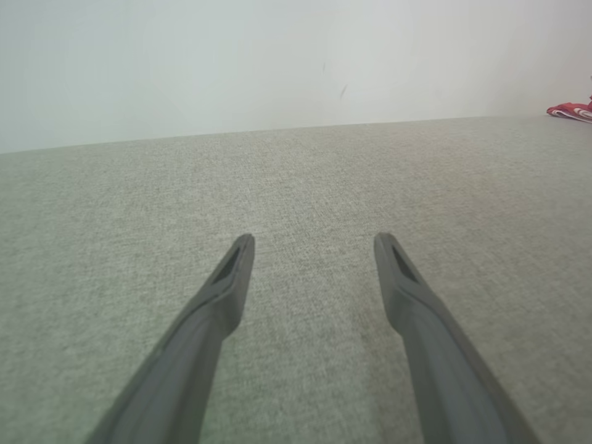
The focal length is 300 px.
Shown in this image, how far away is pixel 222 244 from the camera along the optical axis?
0.138 m

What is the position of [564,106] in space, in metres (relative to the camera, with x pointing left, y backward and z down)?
(-0.377, -0.390, -0.164)

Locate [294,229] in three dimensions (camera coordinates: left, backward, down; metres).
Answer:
(0.000, -0.147, 0.003)

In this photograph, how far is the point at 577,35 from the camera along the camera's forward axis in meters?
0.531

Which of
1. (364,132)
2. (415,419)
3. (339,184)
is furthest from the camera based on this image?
(364,132)

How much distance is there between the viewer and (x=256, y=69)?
0.430 metres

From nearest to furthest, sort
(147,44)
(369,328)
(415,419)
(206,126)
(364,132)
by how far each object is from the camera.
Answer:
(415,419) < (369,328) < (364,132) < (147,44) < (206,126)

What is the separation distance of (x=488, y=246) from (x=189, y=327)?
0.136 metres

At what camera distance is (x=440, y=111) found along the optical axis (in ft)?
1.778

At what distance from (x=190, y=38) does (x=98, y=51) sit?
4.37 inches

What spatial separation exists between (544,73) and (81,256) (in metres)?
0.791

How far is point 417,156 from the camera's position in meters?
0.223

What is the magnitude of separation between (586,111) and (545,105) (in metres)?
0.301

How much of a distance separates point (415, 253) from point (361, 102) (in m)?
0.423

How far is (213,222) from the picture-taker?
5.96 inches

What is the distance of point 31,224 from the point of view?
0.506ft

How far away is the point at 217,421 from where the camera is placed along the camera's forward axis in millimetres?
80

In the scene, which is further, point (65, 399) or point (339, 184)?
point (339, 184)

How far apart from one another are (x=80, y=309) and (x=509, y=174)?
253 mm

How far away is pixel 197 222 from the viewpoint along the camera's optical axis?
0.151m

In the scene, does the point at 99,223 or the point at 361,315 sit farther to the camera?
the point at 99,223

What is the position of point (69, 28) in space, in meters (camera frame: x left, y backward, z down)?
(0.264, -0.354, -0.226)

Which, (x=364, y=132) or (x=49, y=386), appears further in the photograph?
(x=364, y=132)
